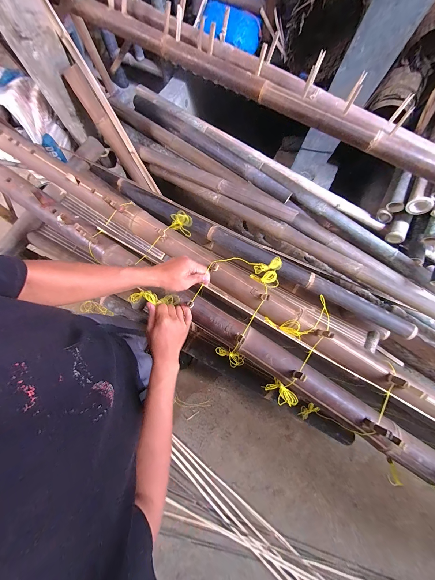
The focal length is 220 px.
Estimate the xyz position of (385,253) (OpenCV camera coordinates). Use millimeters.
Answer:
(885, -195, 1172)

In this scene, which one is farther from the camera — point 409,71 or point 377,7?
point 409,71

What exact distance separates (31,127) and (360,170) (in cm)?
245.1

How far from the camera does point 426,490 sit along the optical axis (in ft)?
4.21

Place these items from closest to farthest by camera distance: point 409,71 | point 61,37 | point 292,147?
point 61,37, point 409,71, point 292,147

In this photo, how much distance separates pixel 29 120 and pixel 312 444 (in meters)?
2.53

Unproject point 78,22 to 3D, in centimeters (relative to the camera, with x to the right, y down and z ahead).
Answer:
(-73.4, -141.4, 113.3)

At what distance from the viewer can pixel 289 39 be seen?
114.5 cm

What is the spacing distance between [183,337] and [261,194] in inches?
37.62

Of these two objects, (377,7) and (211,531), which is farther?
(211,531)

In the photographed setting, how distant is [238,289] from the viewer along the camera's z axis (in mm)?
567

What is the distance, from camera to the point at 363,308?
99.7 centimetres

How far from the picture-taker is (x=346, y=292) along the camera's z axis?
1.02 metres

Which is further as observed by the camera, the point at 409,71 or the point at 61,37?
the point at 409,71

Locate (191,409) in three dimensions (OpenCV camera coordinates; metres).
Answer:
(-0.159, 0.742, 1.384)

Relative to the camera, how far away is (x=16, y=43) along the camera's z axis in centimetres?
85.9

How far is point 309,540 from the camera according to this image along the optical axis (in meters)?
1.27

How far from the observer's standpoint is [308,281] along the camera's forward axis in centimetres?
101.4

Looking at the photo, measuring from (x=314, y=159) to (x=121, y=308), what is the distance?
5.337 ft

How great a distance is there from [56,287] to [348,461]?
1702 mm

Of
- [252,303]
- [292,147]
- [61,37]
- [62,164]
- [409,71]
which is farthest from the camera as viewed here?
[292,147]

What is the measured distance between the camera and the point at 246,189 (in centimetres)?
117.9

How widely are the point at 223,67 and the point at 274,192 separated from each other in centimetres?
61.3
